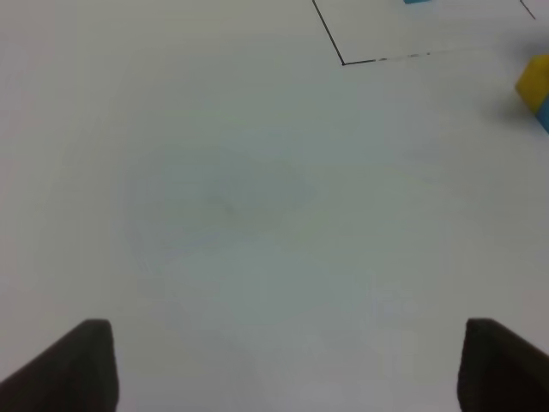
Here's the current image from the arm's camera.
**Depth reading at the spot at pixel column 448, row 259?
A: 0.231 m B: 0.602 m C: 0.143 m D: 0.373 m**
D: 0.373 m

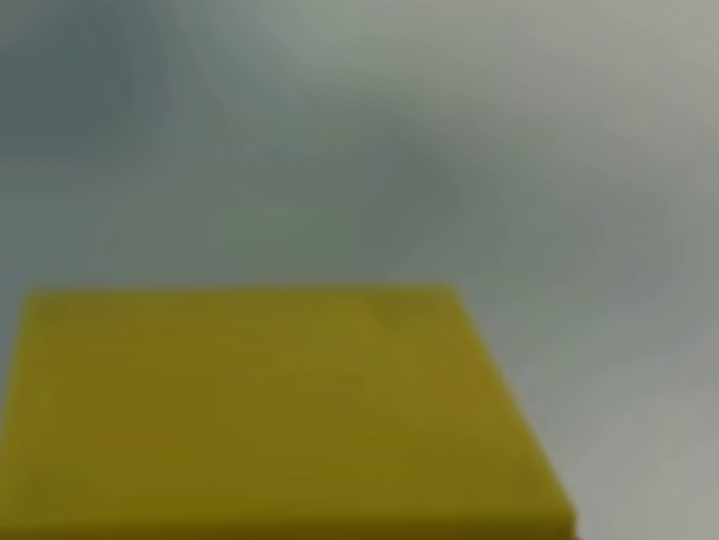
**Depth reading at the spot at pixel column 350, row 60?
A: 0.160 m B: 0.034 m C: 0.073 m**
A: 0.160 m

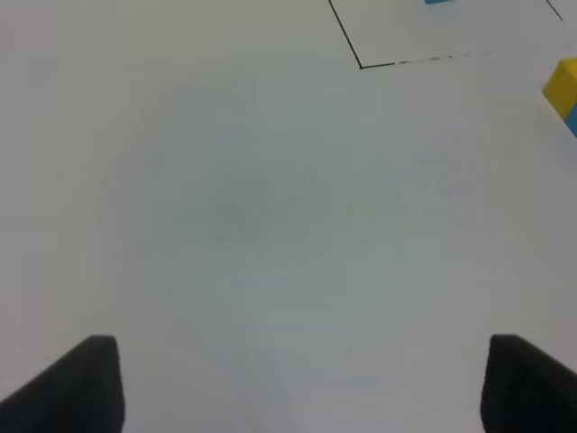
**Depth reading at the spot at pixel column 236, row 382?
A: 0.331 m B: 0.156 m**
A: 0.331 m

